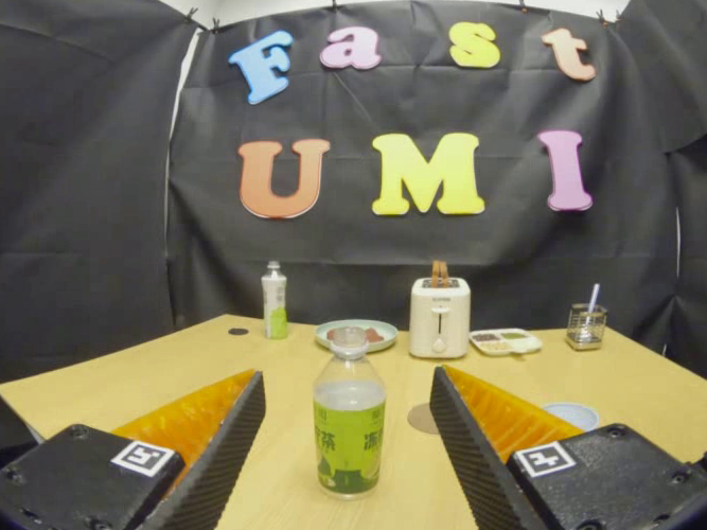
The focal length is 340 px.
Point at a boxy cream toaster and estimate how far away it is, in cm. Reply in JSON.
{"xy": [439, 317], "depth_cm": 64.5}
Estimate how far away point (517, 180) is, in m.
0.946
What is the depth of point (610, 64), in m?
0.850
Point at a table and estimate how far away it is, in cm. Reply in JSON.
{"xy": [175, 359], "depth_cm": 54.6}
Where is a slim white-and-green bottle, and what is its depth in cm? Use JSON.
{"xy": [275, 301], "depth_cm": 76.8}
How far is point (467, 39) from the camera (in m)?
0.967
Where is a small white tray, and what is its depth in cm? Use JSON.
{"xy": [506, 340], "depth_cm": 68.4}
